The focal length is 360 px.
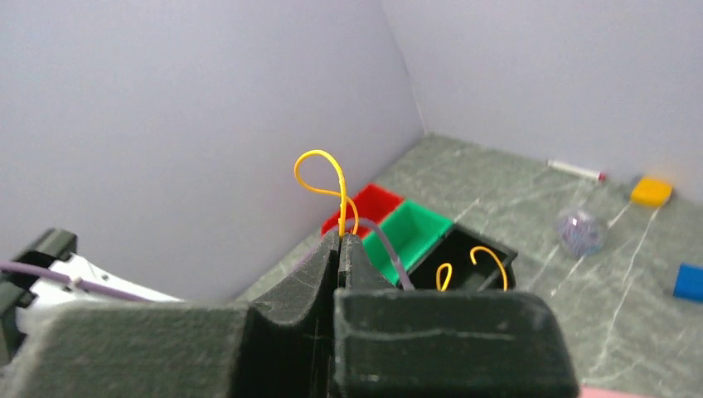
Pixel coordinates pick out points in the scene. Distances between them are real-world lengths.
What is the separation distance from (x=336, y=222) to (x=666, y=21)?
59.3 centimetres

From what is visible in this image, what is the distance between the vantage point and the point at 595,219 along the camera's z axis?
533 mm

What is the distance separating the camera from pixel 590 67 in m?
0.539

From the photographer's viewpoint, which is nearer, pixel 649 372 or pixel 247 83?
pixel 649 372

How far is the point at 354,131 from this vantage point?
87.8 cm

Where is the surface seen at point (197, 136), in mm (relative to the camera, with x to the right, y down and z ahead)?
(-306, -116, 684)

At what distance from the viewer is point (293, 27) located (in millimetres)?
720

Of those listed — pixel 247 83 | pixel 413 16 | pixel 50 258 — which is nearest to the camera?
pixel 50 258

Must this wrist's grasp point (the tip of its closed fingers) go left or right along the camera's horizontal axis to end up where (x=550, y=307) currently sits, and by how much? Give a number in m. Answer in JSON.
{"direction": "right", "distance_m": 0.283}

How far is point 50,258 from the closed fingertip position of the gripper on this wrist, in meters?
0.319

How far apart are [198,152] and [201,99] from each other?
99mm

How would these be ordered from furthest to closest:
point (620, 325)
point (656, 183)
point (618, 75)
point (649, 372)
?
point (656, 183) > point (618, 75) > point (620, 325) > point (649, 372)

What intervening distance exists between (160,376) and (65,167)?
729 millimetres

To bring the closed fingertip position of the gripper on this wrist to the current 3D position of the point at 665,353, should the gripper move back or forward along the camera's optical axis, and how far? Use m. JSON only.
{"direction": "forward", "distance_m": 0.270}

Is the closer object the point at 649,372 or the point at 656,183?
the point at 649,372

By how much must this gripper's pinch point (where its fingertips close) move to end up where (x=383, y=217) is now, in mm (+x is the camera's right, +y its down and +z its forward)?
(62, 26, 650)

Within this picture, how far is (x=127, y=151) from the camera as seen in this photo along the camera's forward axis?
62.7cm

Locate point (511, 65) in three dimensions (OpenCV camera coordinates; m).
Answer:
(0.278, -0.239, 0.647)

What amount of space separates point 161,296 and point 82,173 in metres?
0.362

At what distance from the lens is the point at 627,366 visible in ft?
1.394

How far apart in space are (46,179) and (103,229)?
0.118 m

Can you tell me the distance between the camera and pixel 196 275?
30.21 inches

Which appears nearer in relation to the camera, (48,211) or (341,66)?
(48,211)

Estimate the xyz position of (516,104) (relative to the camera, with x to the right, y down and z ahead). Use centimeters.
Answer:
(30.7, -18.1, 69.5)

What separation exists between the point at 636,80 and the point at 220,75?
0.676 metres

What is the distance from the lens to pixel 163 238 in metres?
0.706

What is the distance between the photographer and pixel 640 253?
514mm
